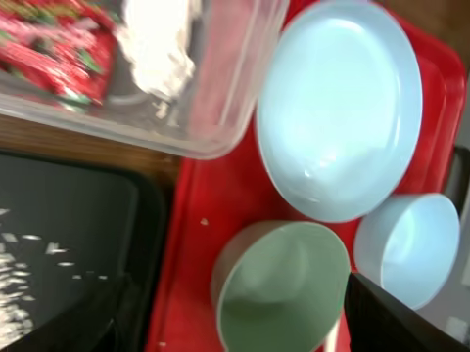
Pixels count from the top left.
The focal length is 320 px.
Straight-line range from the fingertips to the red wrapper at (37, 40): seventeen centimetres.
